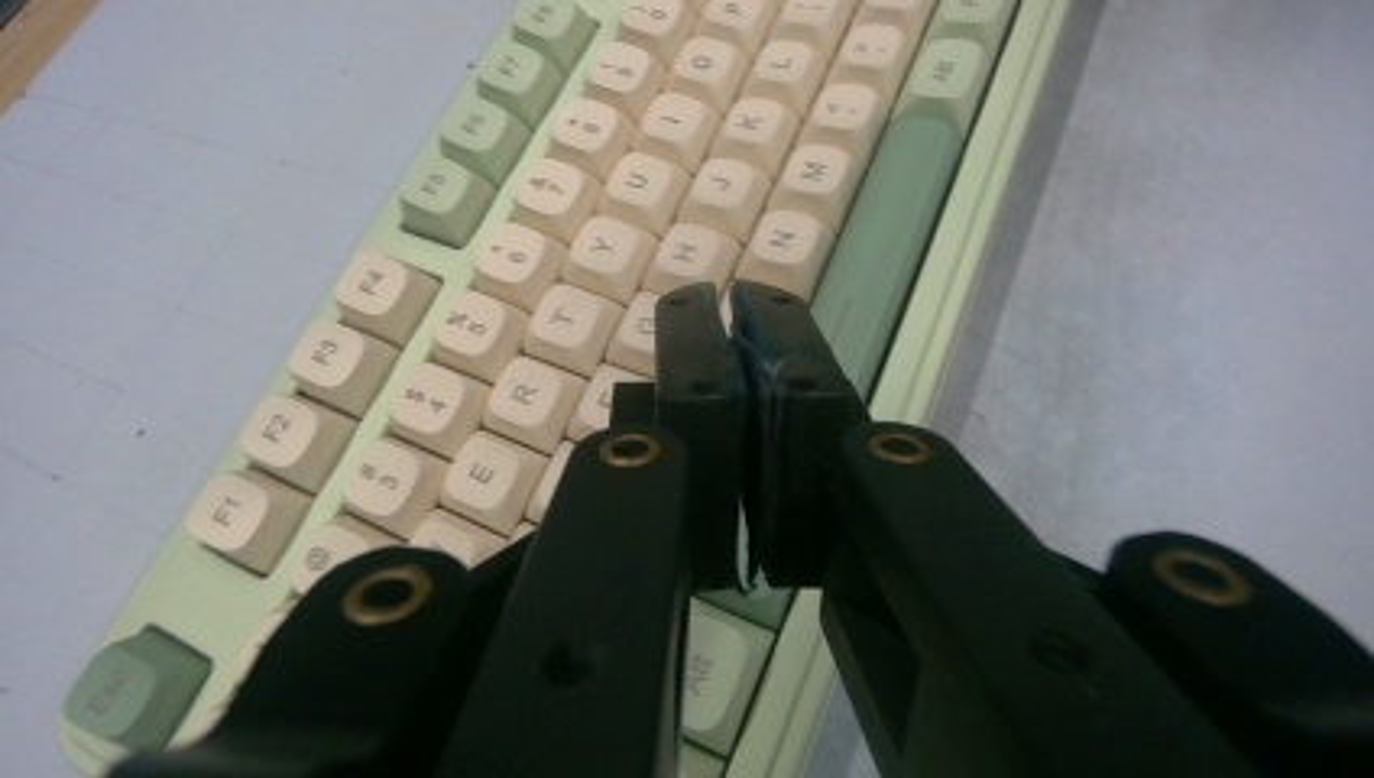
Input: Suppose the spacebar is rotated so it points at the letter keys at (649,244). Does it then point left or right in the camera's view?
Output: Left.
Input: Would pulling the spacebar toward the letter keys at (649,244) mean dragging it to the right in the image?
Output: No.
